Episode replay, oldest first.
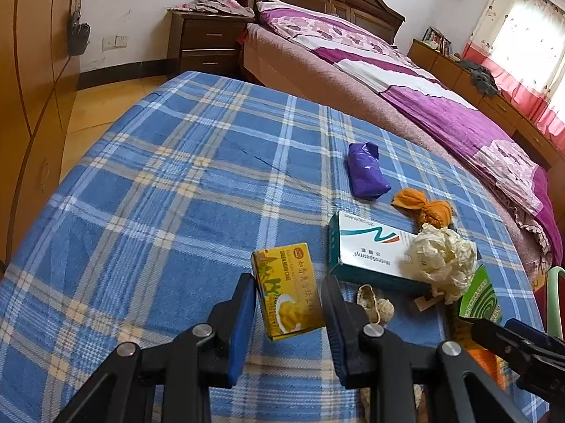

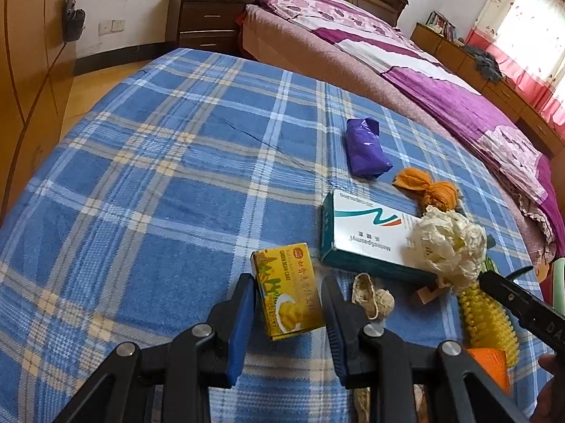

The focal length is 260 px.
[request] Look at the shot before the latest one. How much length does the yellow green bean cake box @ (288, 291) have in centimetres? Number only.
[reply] 4.1
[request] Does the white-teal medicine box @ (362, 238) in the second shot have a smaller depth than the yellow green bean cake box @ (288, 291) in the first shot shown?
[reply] nope
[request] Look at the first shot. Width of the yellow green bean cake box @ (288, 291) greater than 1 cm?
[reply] yep
